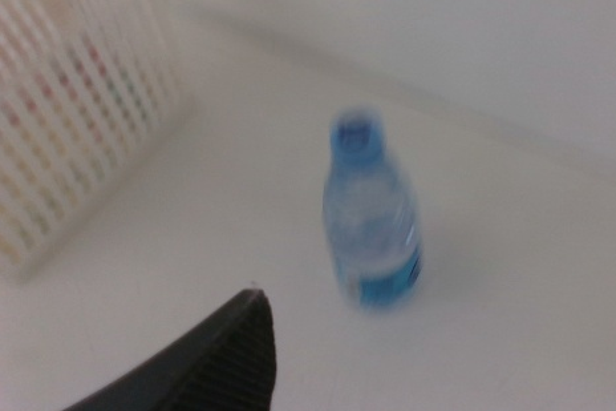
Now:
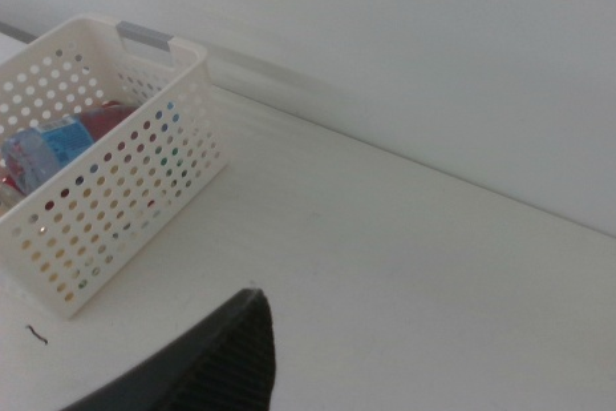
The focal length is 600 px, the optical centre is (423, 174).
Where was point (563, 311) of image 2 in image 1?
[564, 268]
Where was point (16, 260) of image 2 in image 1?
out of view
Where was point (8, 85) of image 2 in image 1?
out of view
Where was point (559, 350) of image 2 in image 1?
[560, 309]
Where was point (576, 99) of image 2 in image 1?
[583, 29]
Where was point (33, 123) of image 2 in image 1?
out of view
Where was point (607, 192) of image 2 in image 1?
[614, 137]
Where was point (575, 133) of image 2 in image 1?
[580, 70]
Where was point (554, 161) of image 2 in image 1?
[555, 103]
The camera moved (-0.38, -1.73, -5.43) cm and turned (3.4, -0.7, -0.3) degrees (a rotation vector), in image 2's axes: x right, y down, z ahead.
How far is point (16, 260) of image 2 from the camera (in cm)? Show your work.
Same point in image 1: out of view, so can't triangulate
Depth ≈ 46.5 cm
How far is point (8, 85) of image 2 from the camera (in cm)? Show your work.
Same point in image 1: out of view, so can't triangulate
Depth ≈ 59.6 cm
